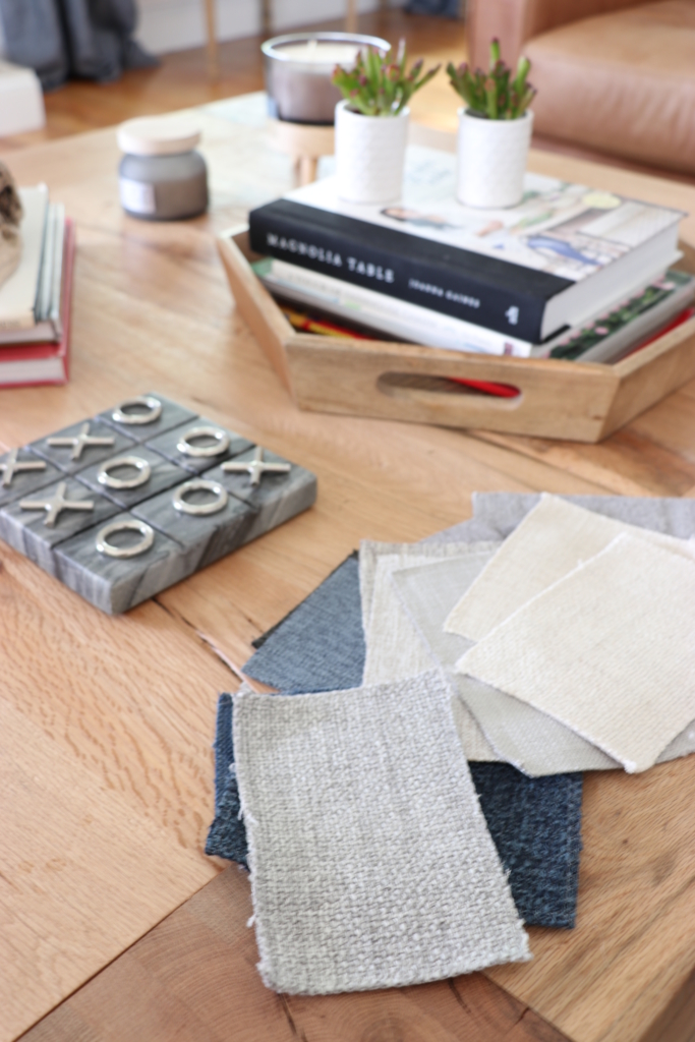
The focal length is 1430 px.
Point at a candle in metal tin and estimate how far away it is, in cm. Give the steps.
Location: (308, 73)
Endpoints: (268, 109), (356, 34)
Apparent size = √((356 - 268)² + (109 - 34)²) = 116 px
True size ≈ 10.0 cm
Depth = focal length × true size / apparent size = 1430 × 10.0 / 116 = 123.3 cm
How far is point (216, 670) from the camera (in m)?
0.785
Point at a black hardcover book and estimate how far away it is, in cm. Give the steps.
Location: (493, 259)
Endpoints: (252, 237), (668, 263)
Apparent size = √((668 - 252)² + (263 - 237)²) = 417 px
True size ≈ 29.4 cm
Depth = focal length × true size / apparent size = 1430 × 29.4 / 417 = 100.8 cm
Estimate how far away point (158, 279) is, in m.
1.155
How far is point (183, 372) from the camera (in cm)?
102.5
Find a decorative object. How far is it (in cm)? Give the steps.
Location: (493, 131)
Endpoints: (490, 207), (495, 40)
Apparent size = √((495 - 490)² + (207 - 40)²) = 167 px
True size ≈ 12.1 cm
Depth = focal length × true size / apparent size = 1430 × 12.1 / 167 = 103.6 cm
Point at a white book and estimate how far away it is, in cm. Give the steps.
Location: (385, 311)
Endpoints: (253, 268), (526, 355)
Apparent size = √((526 - 253)² + (355 - 268)²) = 287 px
True size ≈ 20.6 cm
Depth = focal length × true size / apparent size = 1430 × 20.6 / 287 = 102.6 cm
